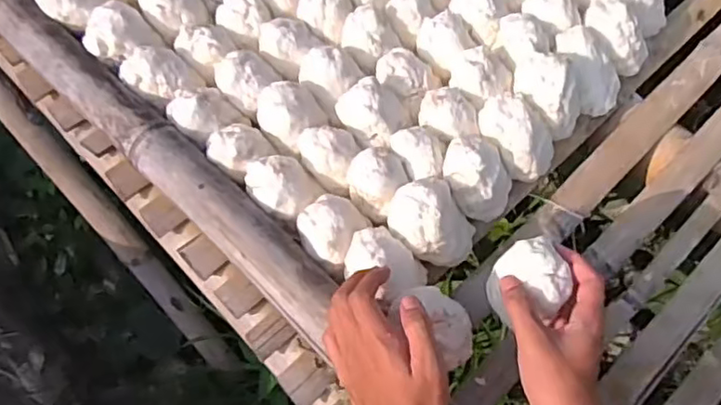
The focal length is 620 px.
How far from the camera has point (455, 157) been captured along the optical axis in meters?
0.654

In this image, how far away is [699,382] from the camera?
0.633m

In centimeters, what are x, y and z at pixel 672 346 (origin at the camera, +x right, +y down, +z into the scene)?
(31.9, 14.7, 63.5)

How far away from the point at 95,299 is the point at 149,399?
0.269 m

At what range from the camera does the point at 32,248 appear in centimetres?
137.9

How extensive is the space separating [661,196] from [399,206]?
0.330 metres

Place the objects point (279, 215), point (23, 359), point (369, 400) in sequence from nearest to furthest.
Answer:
point (369, 400) → point (279, 215) → point (23, 359)

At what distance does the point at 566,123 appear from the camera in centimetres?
70.2

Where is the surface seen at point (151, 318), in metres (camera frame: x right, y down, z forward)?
(-0.424, 0.235, 1.261)

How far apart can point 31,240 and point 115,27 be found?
0.849 m

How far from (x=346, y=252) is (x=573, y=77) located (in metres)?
0.329

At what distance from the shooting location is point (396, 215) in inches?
24.85

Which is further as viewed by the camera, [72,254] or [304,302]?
[72,254]

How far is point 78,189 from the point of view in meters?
1.044

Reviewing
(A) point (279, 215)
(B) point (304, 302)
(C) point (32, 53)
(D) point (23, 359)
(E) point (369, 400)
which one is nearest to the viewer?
(E) point (369, 400)

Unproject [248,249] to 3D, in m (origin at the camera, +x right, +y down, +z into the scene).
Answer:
(-0.108, 0.045, 0.596)

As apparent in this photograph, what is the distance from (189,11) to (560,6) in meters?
0.439

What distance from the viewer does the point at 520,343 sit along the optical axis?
0.517 meters

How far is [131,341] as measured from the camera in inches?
50.00

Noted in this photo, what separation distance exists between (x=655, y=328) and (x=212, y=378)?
2.814 feet

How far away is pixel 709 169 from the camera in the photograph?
746 millimetres

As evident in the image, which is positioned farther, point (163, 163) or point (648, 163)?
point (648, 163)

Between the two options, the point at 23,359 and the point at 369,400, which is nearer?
the point at 369,400
